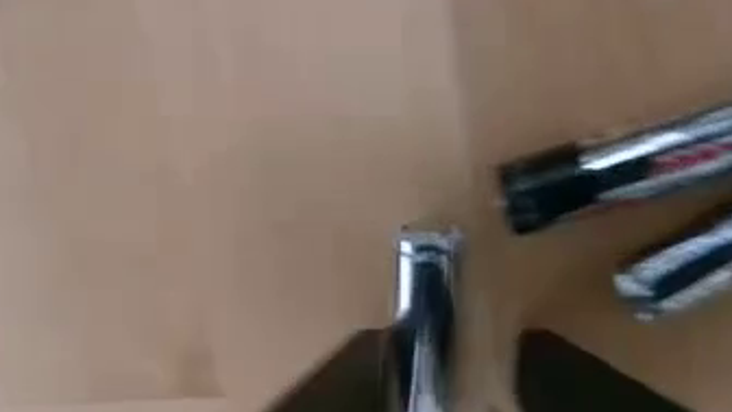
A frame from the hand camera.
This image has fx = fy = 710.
Operator: The point at (90,256) is how far from the point at (613,49), in centimetres? Number only.
Robot: 8.2
Operator: dist the point at (713,90) to the point at (547,216), in centimetres? Number only.
Robot: 2.5
Operator: Check: the point at (613,49) nearer than 10 cm to camera? Answer yes or no.
Robot: yes
Operator: What's the range from the camera to the point at (90,256), in centimetres? Number only.
Robot: 11.2
Operator: Depth reading at the point at (713,90), in centimetres? Number only.
Robot: 8.2
